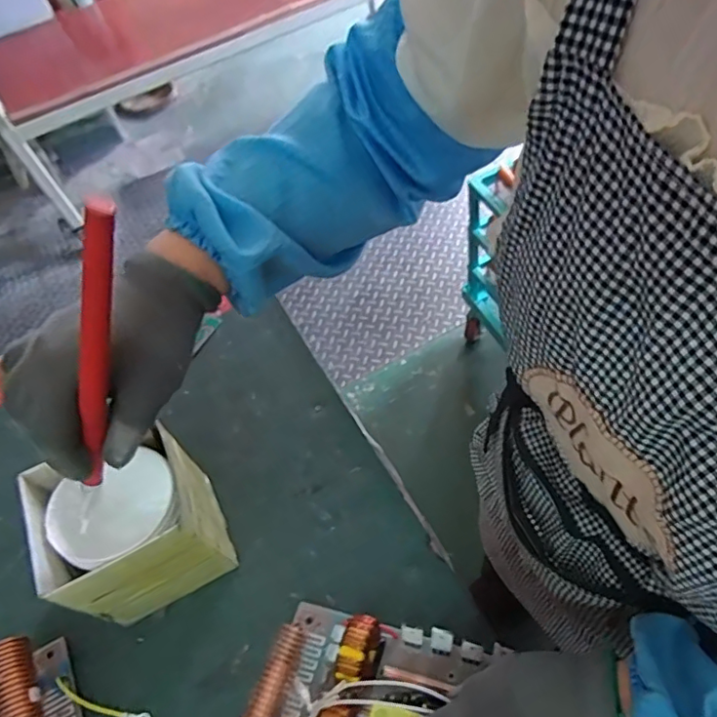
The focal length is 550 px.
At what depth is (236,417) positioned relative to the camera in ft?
1.909

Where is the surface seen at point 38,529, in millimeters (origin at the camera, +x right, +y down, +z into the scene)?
(-235, 129, 420)

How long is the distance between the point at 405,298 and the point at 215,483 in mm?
1235

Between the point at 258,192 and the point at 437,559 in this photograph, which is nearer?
the point at 258,192

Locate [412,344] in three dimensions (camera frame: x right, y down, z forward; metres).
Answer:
(0.161, -0.032, 1.595)

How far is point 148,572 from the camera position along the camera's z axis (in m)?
0.414

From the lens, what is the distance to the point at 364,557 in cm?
46.0

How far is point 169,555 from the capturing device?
0.412 metres

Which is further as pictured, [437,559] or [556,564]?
[437,559]

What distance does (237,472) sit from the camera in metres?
0.543

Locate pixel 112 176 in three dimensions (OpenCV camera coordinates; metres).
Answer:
(-1.049, -0.768, 2.626)

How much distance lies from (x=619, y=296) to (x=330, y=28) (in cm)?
279.0

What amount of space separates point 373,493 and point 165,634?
210mm

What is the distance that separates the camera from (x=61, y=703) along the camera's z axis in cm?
43.6

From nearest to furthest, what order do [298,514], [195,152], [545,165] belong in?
[545,165], [298,514], [195,152]

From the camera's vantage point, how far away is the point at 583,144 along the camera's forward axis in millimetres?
212

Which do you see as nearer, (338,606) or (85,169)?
(338,606)

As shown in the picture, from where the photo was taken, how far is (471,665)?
38.8 cm

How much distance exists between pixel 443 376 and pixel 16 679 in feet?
3.942

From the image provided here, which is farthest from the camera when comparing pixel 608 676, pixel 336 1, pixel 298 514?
pixel 336 1

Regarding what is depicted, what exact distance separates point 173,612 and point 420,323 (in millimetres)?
1264

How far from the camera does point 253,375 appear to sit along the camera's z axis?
2.009ft

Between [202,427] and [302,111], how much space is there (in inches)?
12.81
